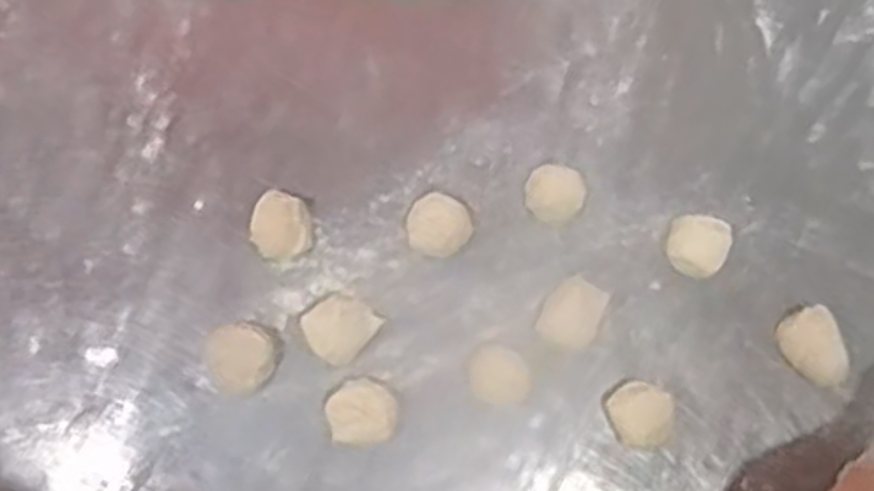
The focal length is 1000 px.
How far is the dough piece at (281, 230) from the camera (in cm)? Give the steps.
Opposite edges: (278, 189), (278, 263)
Real span ≈ 3.8 cm
Span in pixels = 263 − 189 = 74 px
Distance from the camera = focal length × real span ÷ span in pixels = 1000 × 3.8 ÷ 74 = 51.4 cm
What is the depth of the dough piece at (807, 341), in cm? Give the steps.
Opposite edges: (819, 304), (819, 386)
Real span ≈ 4.3 cm
Span in pixels = 386 − 304 = 82 px
Distance from the camera = focal length × real span ÷ span in pixels = 1000 × 4.3 ÷ 82 = 52.4 cm
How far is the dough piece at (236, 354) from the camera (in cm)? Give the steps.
Opposite edges: (202, 357), (279, 357)
Real span ≈ 4.0 cm
Span in pixels = 279 − 202 = 77 px
Distance from the camera = focal length × real span ÷ span in pixels = 1000 × 4.0 ÷ 77 = 51.9 cm
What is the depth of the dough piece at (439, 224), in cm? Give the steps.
Opposite edges: (404, 226), (474, 226)
Real span ≈ 3.7 cm
Span in pixels = 474 − 404 = 70 px
Distance from the camera = focal length × real span ÷ span in pixels = 1000 × 3.7 ÷ 70 = 52.9 cm
